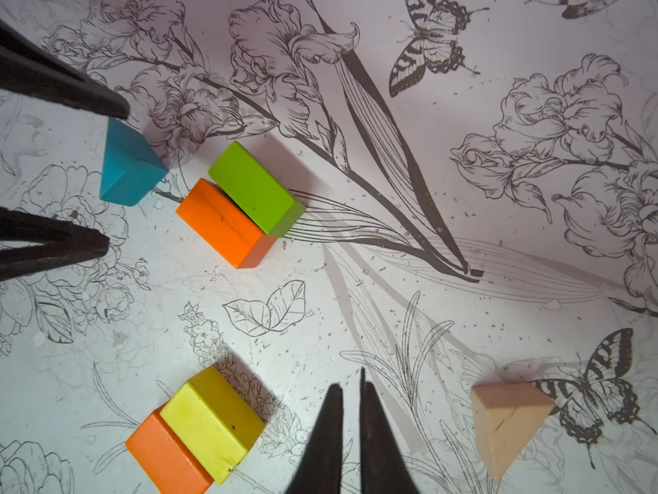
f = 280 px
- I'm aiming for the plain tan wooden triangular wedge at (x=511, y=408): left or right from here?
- right
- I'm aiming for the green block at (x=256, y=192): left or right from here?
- left
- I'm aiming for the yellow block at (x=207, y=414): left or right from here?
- left
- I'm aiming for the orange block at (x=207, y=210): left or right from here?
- left
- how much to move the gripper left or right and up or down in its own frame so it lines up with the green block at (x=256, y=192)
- left 6.5 centimetres; up 3.1 centimetres
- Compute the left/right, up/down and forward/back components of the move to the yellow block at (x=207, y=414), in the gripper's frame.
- left 9.4 centimetres; down 8.8 centimetres; forward 5.3 centimetres
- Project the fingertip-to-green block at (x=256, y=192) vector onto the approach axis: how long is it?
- 12.1 centimetres
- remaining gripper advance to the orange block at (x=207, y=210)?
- 11.8 centimetres
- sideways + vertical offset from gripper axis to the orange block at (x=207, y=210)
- left 10.0 centimetres; up 2.0 centimetres
